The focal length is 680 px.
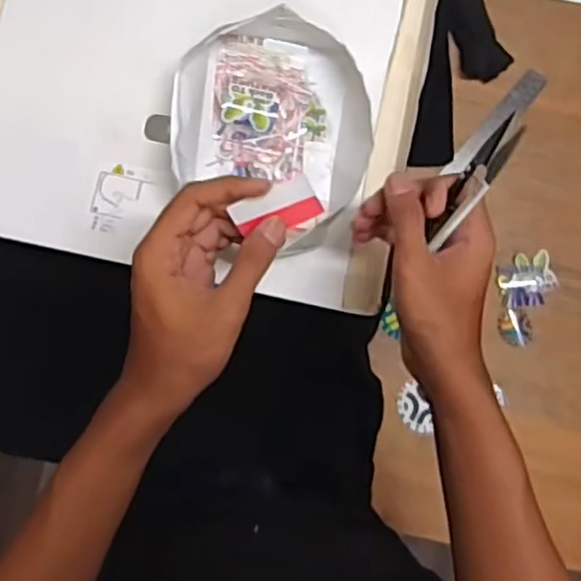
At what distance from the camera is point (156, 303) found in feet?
1.291

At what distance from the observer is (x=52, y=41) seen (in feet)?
1.838

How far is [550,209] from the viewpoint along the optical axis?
0.774 meters

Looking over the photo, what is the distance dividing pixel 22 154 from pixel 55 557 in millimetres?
332

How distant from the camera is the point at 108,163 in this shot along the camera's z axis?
56.7 centimetres

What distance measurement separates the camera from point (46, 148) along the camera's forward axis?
565mm

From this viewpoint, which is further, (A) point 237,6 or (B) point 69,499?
(A) point 237,6

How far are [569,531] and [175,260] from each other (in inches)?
22.39

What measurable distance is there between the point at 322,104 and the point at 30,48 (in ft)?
0.864

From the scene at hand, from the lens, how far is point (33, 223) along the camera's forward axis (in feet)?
1.862

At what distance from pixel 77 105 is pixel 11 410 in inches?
11.81

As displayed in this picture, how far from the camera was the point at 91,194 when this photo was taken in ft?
1.855

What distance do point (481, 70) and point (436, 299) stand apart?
0.411m

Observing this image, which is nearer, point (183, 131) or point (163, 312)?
point (163, 312)

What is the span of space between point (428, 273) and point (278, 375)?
0.911 feet

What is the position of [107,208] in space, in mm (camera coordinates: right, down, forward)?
(-158, -73, 567)

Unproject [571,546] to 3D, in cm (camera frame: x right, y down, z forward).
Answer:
(28.3, 25.1, 76.4)

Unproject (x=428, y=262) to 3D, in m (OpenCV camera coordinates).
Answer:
(0.086, -0.021, 0.439)

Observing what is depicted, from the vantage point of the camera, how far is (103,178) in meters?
0.565

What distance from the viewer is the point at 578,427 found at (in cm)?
76.5

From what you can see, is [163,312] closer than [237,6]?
Yes
